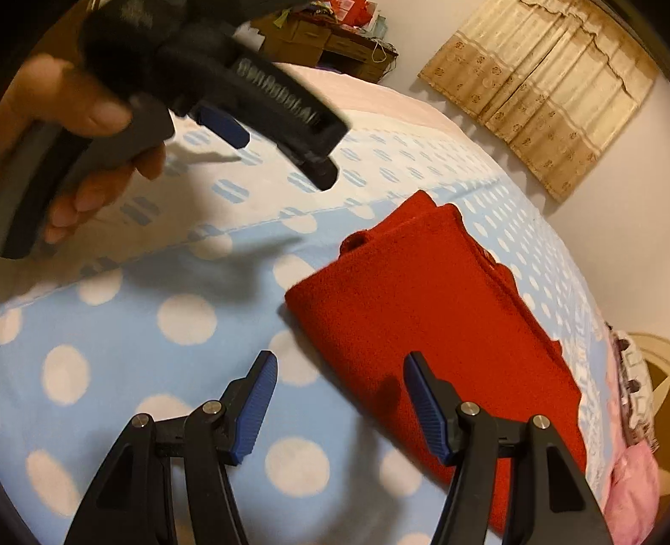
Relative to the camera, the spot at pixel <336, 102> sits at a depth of 41.5 cm.
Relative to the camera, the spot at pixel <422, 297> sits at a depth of 16.9 cm.
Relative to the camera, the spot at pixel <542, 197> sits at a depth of 145.7 cm.
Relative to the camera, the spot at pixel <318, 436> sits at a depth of 10.2 cm.
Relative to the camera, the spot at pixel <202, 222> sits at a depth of 15.0 cm.
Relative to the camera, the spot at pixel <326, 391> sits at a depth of 11.7 cm.
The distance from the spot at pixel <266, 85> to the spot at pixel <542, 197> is 216.6 cm.
